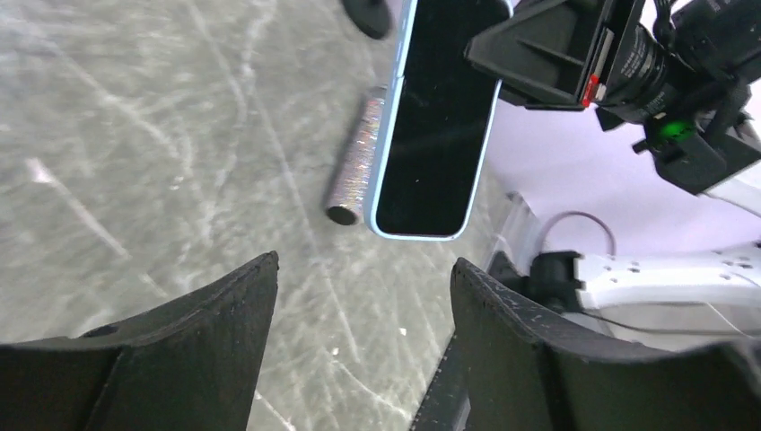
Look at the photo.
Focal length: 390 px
How far is the light blue case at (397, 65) from me, looking through this camera, in meters? Reply in plain English.
=> From the lens, the light blue case is about 0.207 m away.
Distance the end effector must still advance to come level with the phone, in meters? Reply in plain English.
=> The phone lies ahead of the gripper tips, along the gripper axis, by 0.113 m.
Does the phone lie left or right of the jaws? Reply in plain English.
=> In the photo, the phone is found to the right of the gripper.
